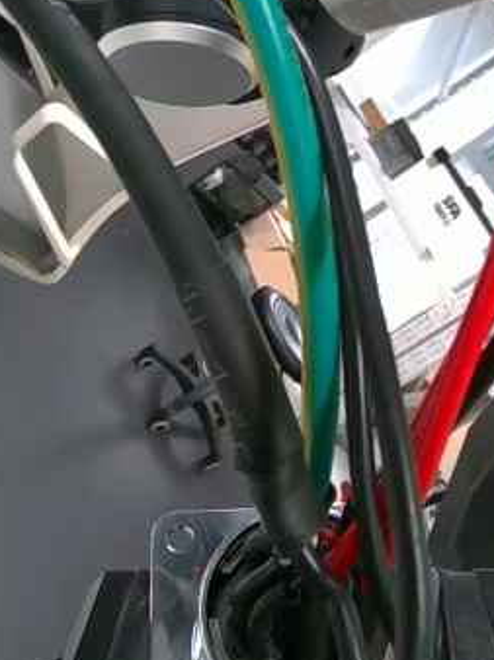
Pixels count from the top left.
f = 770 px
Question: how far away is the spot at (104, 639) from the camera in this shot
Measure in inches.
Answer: 3.9

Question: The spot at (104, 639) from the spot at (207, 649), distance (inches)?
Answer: 0.5

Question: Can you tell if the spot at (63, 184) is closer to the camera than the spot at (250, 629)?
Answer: No

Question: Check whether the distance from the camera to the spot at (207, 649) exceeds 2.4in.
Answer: Yes

